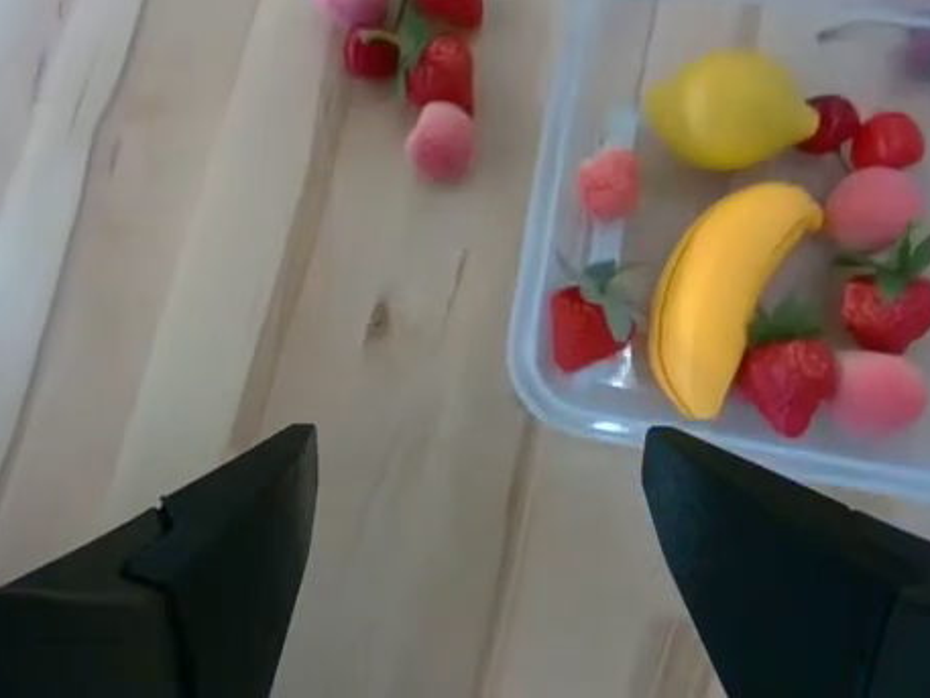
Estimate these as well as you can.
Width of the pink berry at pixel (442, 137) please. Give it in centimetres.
roughly 2.6 cm
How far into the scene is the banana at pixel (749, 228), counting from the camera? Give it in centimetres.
roughly 23.6 cm
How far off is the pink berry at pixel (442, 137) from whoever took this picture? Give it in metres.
roughly 0.261 m
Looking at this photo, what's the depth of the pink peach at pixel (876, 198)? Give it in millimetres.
roughly 240 mm
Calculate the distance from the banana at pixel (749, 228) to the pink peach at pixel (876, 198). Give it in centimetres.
roughly 5.1 cm
